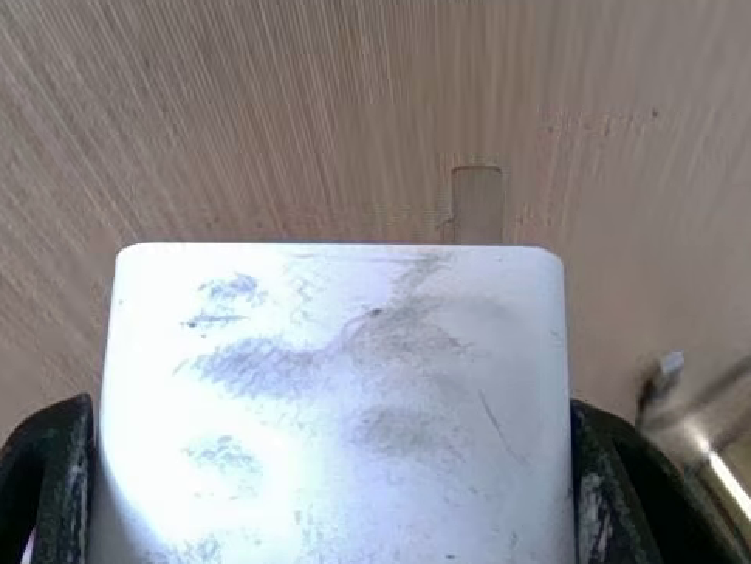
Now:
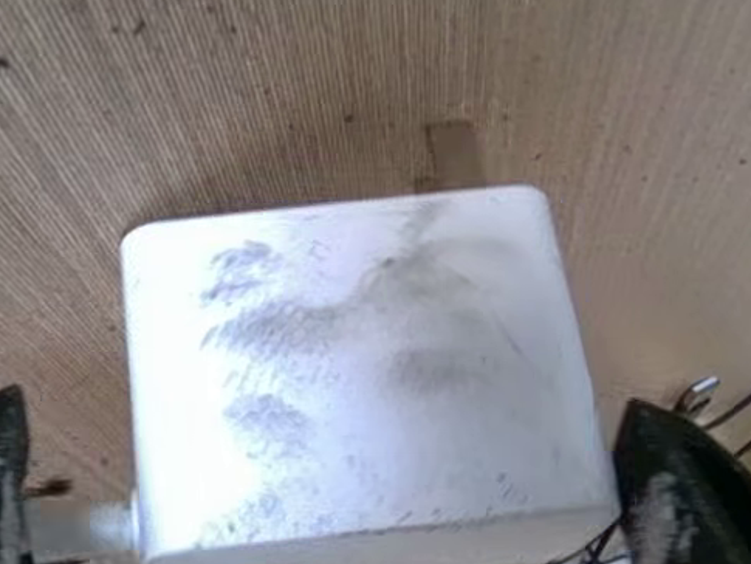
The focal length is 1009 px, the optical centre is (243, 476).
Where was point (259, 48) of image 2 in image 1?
out of view
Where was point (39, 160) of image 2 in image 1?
out of view
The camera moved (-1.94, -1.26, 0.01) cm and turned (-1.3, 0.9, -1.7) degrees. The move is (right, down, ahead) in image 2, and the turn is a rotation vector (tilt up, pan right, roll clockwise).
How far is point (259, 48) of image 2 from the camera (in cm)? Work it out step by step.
Same point in image 1: out of view, so can't triangulate
Depth by eye ≈ 11.8 cm
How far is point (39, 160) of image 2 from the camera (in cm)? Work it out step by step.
Same point in image 1: out of view, so can't triangulate
Depth by eye ≈ 11.7 cm
